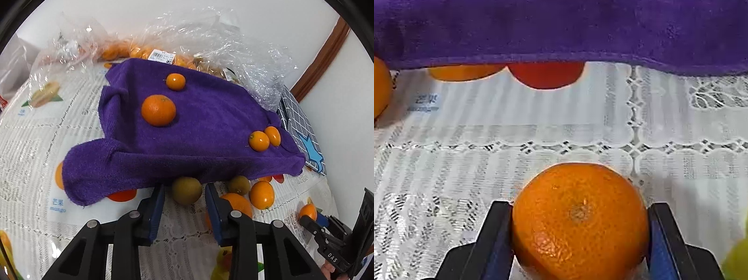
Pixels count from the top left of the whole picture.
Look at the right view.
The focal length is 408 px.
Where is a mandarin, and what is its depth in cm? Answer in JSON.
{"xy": [579, 239], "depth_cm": 9.9}
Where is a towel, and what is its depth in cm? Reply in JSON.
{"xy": [540, 10], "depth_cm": 17.8}
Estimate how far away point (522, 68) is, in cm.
19.5
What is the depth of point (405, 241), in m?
0.137
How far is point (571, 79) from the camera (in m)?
0.186
